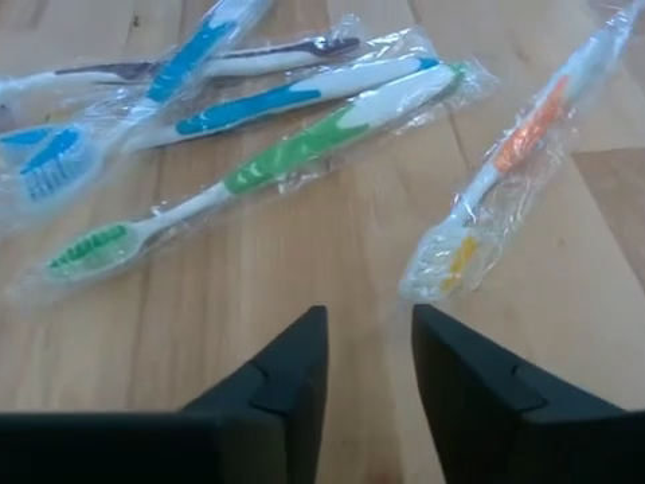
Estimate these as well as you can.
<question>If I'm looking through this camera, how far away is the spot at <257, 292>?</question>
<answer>Roughly 14.4 cm.</answer>
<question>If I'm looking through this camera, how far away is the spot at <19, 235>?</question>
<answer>Roughly 16.0 cm.</answer>
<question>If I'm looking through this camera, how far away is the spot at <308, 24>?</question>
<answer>Roughly 22.7 cm.</answer>
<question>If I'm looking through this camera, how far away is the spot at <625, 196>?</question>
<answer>Roughly 15.8 cm.</answer>
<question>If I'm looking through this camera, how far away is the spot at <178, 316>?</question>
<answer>Roughly 14.0 cm.</answer>
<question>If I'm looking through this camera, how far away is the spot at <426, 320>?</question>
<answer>Roughly 9.4 cm.</answer>
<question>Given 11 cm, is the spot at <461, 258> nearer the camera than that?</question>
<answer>No</answer>
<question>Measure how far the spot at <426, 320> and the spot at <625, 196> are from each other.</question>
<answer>Around 11.6 cm.</answer>
